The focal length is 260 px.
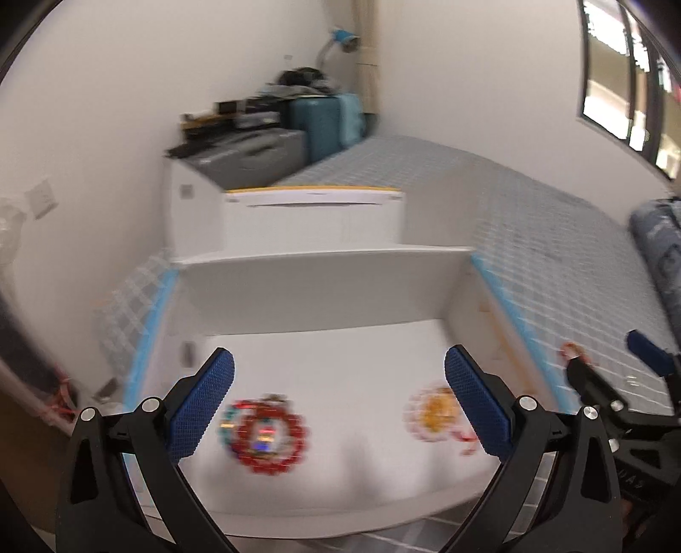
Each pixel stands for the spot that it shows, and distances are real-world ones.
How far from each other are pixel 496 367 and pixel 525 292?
0.273m

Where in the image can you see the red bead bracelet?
(267, 436)

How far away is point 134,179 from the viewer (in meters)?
0.584

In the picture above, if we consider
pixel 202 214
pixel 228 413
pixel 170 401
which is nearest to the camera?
pixel 170 401

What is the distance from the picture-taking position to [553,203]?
0.766m

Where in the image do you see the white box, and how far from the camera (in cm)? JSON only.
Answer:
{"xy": [323, 276], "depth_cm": 27.4}

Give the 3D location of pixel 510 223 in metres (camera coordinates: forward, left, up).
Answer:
(0.649, -0.514, 0.169)

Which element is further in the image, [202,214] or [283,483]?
[202,214]

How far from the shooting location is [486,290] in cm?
25.5

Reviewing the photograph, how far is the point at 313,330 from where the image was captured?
1.084 ft

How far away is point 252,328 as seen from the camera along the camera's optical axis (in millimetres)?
311

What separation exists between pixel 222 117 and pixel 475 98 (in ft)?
3.378

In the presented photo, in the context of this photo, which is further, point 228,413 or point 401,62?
point 401,62

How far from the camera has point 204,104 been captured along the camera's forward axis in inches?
26.17

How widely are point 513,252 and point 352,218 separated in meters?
0.404

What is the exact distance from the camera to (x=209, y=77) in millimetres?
619

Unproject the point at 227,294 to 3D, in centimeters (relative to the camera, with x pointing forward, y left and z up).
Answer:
(26.8, 12.2, -1.6)

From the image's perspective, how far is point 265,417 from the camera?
0.237m

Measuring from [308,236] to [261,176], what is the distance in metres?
0.401
